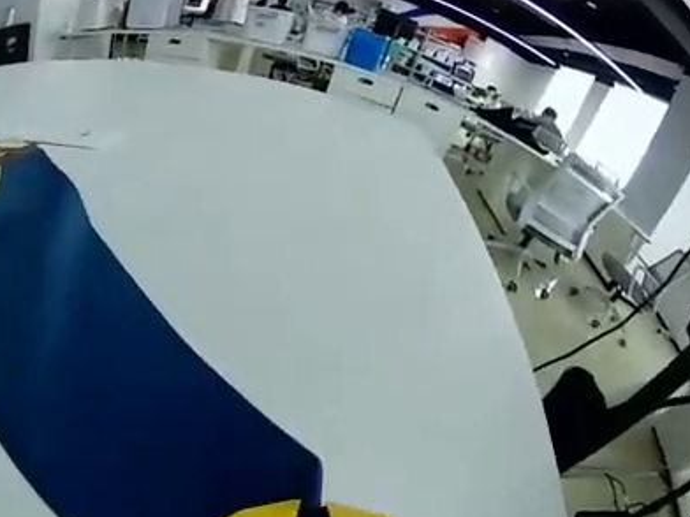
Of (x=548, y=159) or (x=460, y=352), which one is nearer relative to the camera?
(x=460, y=352)

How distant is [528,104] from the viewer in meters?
4.784

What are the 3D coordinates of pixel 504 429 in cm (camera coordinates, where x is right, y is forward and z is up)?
(10.7, 20.7, -10.6)

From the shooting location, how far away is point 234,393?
16.6 centimetres

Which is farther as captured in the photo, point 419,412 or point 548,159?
point 548,159

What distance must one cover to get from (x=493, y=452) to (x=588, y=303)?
307.7cm

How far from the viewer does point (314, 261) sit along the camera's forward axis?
0.912 ft

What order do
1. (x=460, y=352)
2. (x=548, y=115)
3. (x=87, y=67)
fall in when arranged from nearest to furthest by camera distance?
1. (x=460, y=352)
2. (x=87, y=67)
3. (x=548, y=115)

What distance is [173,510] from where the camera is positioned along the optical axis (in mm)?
110

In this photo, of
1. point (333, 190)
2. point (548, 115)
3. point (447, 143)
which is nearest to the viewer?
point (333, 190)

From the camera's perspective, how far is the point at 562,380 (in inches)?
43.92

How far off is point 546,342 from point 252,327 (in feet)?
6.780

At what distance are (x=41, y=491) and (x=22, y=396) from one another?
0.164 ft

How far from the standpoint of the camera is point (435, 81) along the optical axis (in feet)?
16.378

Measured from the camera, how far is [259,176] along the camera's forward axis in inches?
14.47

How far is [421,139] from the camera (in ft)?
2.521

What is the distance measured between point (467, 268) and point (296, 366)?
0.756ft

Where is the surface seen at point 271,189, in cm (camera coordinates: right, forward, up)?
(-6.9, 35.1, 6.9)

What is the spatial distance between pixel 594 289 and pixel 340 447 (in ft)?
11.356

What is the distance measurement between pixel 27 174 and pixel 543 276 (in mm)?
2912

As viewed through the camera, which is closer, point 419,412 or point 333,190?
point 419,412

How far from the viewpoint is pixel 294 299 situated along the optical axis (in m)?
0.236

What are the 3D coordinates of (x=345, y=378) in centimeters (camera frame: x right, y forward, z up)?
(0.1, 19.9, -6.7)
